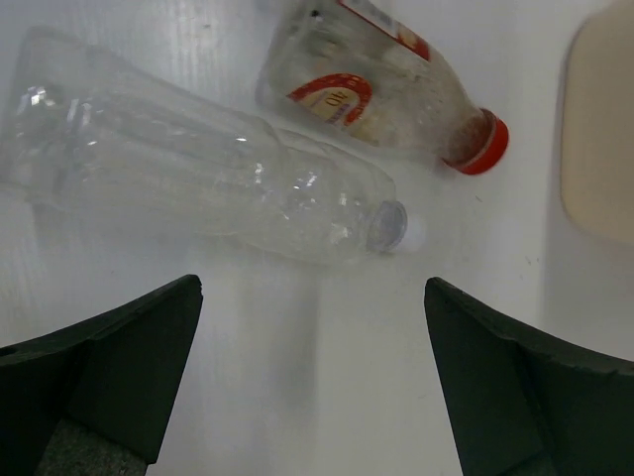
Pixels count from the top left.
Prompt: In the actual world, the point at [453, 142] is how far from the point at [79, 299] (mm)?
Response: 225

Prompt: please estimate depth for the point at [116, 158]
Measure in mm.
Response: 195

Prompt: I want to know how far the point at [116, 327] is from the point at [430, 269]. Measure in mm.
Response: 230

